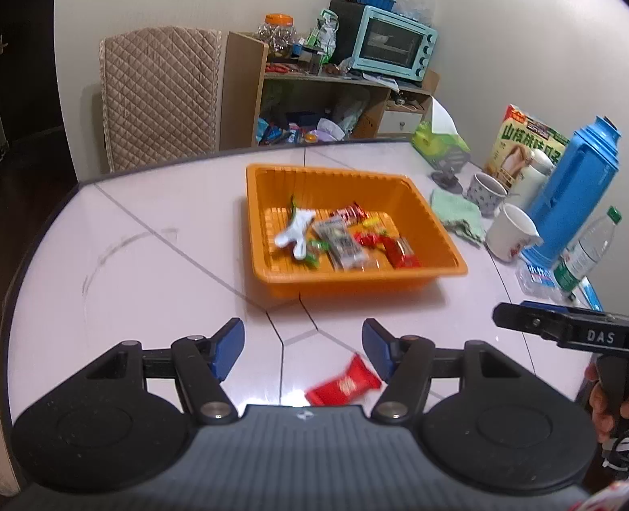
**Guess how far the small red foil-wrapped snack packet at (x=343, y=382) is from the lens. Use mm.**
Approximately 275 millimetres.

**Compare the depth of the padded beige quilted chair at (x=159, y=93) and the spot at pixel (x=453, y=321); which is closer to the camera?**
The spot at pixel (x=453, y=321).

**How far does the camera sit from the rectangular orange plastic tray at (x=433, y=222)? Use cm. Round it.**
Approximately 42 centimetres.

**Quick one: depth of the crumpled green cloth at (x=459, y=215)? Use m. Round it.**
Approximately 0.53 metres.

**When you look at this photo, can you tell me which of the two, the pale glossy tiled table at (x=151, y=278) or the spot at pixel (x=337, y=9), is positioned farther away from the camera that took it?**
The spot at pixel (x=337, y=9).

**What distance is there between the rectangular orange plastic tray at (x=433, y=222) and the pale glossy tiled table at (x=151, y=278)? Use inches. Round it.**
Approximately 16 inches.

